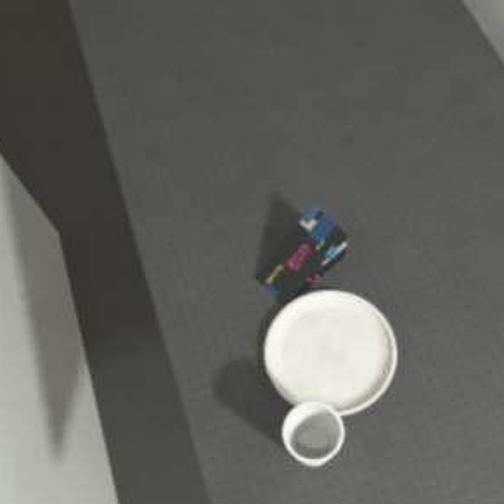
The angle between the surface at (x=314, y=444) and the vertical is 90°.
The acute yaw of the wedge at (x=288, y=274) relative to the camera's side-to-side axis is 41°.
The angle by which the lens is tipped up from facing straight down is 29°.
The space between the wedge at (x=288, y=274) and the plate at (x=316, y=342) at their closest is 0.7 cm.
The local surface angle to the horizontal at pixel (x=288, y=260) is 28°.
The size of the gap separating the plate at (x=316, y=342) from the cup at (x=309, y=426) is 1.3 cm.
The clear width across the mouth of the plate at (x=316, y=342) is 16.3 cm.
